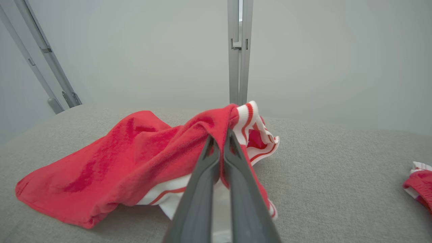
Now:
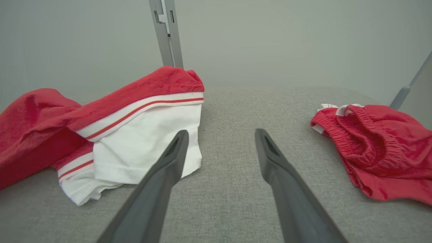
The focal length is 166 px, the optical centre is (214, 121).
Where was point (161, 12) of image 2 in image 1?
[236, 40]
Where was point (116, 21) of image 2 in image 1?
[195, 45]
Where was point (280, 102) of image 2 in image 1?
[363, 150]
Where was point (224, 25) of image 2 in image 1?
[296, 55]
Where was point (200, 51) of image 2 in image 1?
[267, 76]
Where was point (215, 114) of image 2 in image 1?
[296, 155]
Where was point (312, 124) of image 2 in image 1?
[404, 186]
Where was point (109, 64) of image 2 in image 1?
[181, 80]
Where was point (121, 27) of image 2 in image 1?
[198, 50]
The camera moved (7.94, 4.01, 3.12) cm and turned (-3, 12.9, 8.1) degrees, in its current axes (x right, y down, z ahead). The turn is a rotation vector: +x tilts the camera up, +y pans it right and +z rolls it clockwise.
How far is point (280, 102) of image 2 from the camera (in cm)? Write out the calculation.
Same point in image 1: (363, 150)
Lens distortion: too large to triangulate
Depth: about 32.6 cm
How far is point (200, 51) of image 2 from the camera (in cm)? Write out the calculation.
Same point in image 1: (267, 76)
Lens distortion: small
Without the rotation = (267, 76) rotated by (3, -12.9, -8.1) degrees = (221, 64)
Shift in x = 221 - 200 = 21 px
Pixels from centre = 221 - 214 = 7 px
Depth = (focal length * move right - pixels from centre * move ahead) / shift = (166 * 7.94 - 7 * 3.12) / 21 = (1318.04 - 21.84) / 21 = 1296.2 / 21 = 61.7 cm
